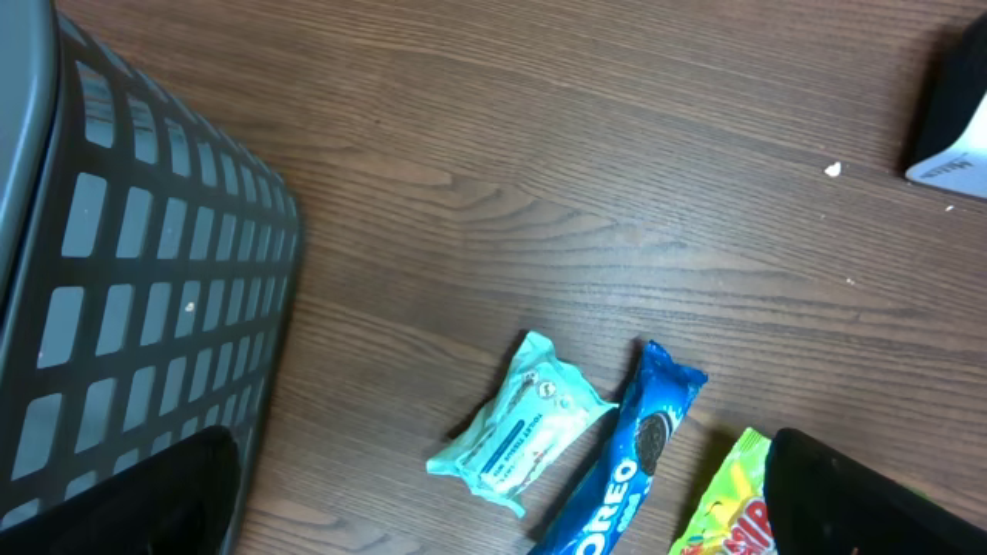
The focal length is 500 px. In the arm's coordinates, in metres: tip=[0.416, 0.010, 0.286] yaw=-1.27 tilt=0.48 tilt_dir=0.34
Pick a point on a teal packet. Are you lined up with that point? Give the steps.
Teal packet: pixel (546, 406)
Going straight down, the gripper lands at: (502, 330)
Gap right in the picture ≈ 0.031 m
Gap up in the picture ≈ -0.051 m
Picture right, in the arm's axes = (cos(yaw), sin(yaw)) = (cos(-1.27), sin(-1.27)) = (0.296, -0.955)
Picture up, in the arm's axes = (-sin(yaw), cos(yaw)) = (0.955, 0.296)
Move = gap right · picture right + gap up · picture up = 0.031 · (0.296, -0.955) + (-0.051) · (0.955, 0.296) = (-0.040, -0.045) m
Goal = tip + move = (0.416, 0.010) + (-0.040, -0.045) = (0.376, -0.035) m
Length of the move = √((-0.040)² + (-0.045)²) = 0.060 m
Lined up (within 0.02 m)? 0.060 ≥ 0.02, so no
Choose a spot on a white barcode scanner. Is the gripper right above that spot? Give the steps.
White barcode scanner: pixel (950, 148)
Going straight down, the gripper lands at: (502, 330)
Gap right in the picture ≈ 0.290 m
Gap up in the picture ≈ 0.128 m
Picture right, in the arm's axes = (cos(yaw), sin(yaw)) = (cos(-1.27), sin(-1.27)) = (0.296, -0.955)
Picture up, in the arm's axes = (-sin(yaw), cos(yaw)) = (0.955, 0.296)
Move = gap right · picture right + gap up · picture up = 0.290 · (0.296, -0.955) + 0.128 · (0.955, 0.296) = (0.208, -0.239) m
Goal = tip + move = (0.416, 0.010) + (0.208, -0.239) = (0.624, -0.229) m
Length of the move = √(0.208² + (-0.239)²) = 0.317 m
Lined up (within 0.02 m)? 0.317 ≥ 0.02, so no
